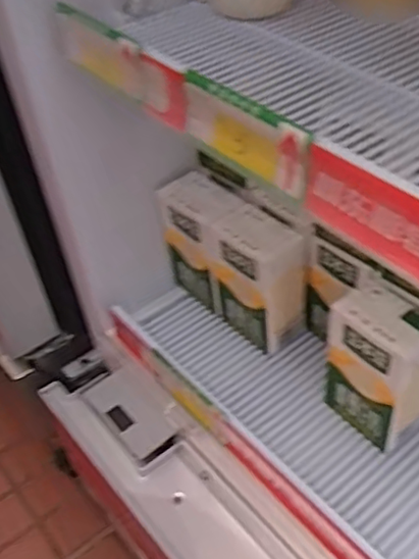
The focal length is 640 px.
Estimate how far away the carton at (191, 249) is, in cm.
56.2
